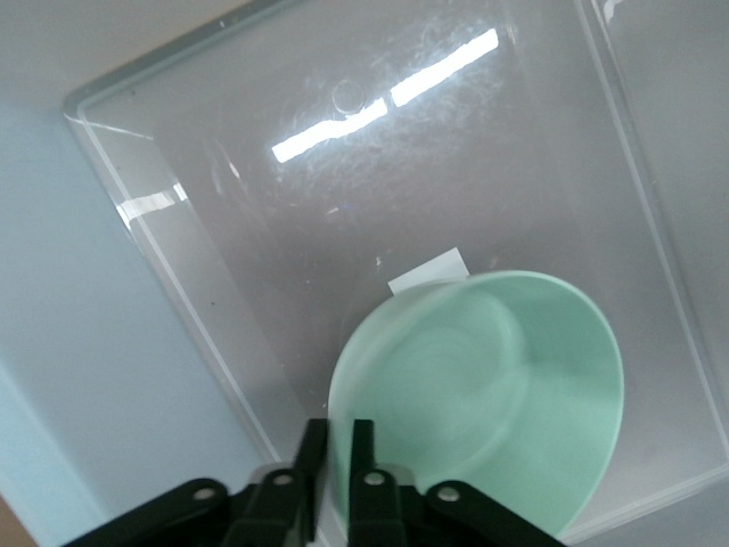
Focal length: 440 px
- What's the range from the camera to the spot at x=512, y=272 (centimetres)? Roughly is fine. Spell it out.
- Seventeen centimetres.
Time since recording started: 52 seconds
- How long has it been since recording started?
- 52 seconds
- How do the spot at x=664, y=527 and the spot at x=327, y=170 compare, which is closer to the camera?
- The spot at x=327, y=170.
- So how far away from us is the bin at x=206, y=308 in this picture (centimetres)? Roughly is fine. Spell it out.
- Twenty centimetres.
- Give an estimate of the distance between the bin at x=206, y=308 and the spot at x=121, y=270. Report lengths in centimetres. Roughly is fine. Spell it out.
- Four centimetres.
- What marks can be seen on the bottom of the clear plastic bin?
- It has fine, cloudy scratches and scuffs around the bright light reflections.
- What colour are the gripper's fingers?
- Black
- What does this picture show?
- A black gripper is at the rim of a round, open container, which sits in a clear plastic bin with a small piece of white material beside it.
